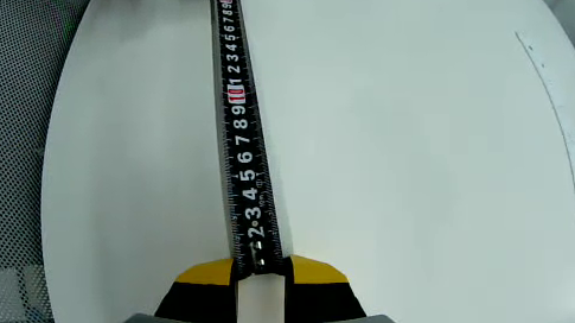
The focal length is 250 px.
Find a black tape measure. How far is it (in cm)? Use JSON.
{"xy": [250, 204], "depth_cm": 11.5}
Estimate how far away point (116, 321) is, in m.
0.107
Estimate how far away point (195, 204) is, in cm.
13.5
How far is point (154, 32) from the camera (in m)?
0.182
